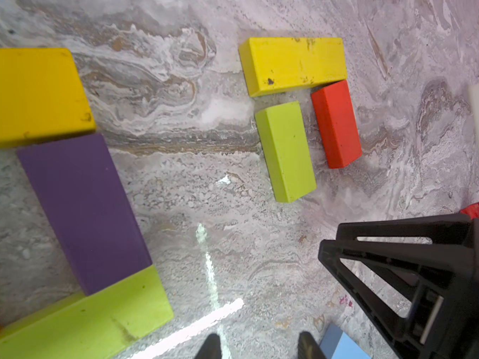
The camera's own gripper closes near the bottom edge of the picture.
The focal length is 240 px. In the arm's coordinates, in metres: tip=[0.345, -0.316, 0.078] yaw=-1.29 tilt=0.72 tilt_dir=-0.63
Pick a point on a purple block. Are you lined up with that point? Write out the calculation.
Purple block: pixel (70, 170)
Spot straight below the gripper: (201, 292)
Offset right in the picture ≈ -0.060 m
Offset up in the picture ≈ 0.066 m
Picture right, in the arm's axes = (cos(yaw), sin(yaw)) = (cos(-1.29), sin(-1.29)) = (0.277, -0.961)
Picture up, in the arm's axes = (-sin(yaw), cos(yaw)) = (0.961, 0.277)
Move = offset right × picture right + offset up × picture up = -0.060 × (0.277, -0.961) + 0.066 × (0.961, 0.277) = (0.047, 0.076) m
Target = tip + move = (0.345, -0.316) + (0.047, 0.076) = (0.392, -0.240) m
Length of the move = √(0.047² + 0.076²) = 0.089 m
Lined up (within 0.02 m)? 0.089 ≥ 0.02, so no
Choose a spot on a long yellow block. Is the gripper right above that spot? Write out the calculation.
Long yellow block: pixel (4, 98)
Spot straight below the gripper: (201, 292)
Offset right in the picture ≈ -0.078 m
Offset up in the picture ≈ 0.089 m
Picture right, in the arm's axes = (cos(yaw), sin(yaw)) = (cos(-1.29), sin(-1.29)) = (0.277, -0.961)
Picture up, in the arm's axes = (-sin(yaw), cos(yaw)) = (0.961, 0.277)
Move = offset right × picture right + offset up × picture up = -0.078 × (0.277, -0.961) + 0.089 × (0.961, 0.277) = (0.064, 0.100) m
Target = tip + move = (0.345, -0.316) + (0.064, 0.100) = (0.409, -0.216) m
Length of the move = √(0.064² + 0.100²) = 0.119 m
Lined up (within 0.02 m)? 0.119 ≥ 0.02, so no
